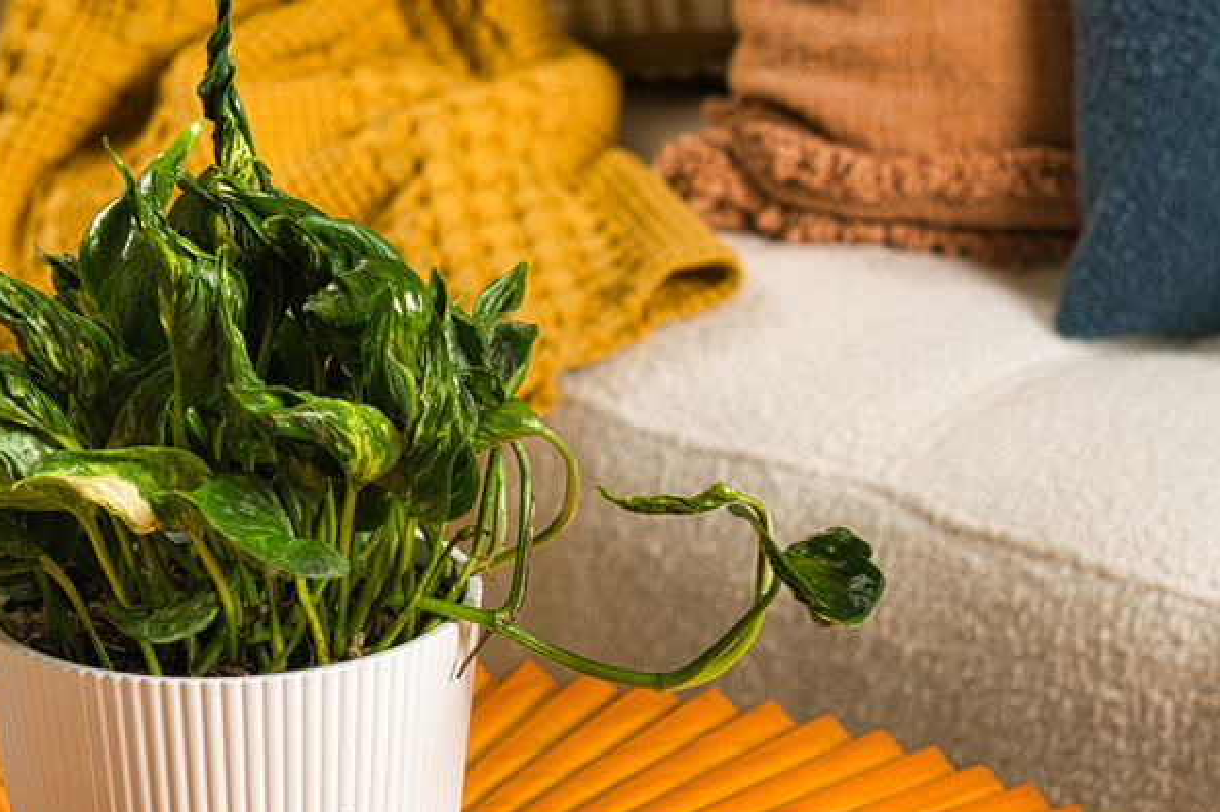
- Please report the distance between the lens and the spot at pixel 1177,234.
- Close to 1.66 metres.
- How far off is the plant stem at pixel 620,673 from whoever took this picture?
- Close to 1.08 metres.
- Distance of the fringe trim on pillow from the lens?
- The depth is 1.78 metres.
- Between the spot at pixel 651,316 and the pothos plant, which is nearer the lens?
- The pothos plant is closer.
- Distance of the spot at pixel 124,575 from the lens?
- 1.05 metres, roughly.
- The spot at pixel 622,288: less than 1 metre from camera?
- No.
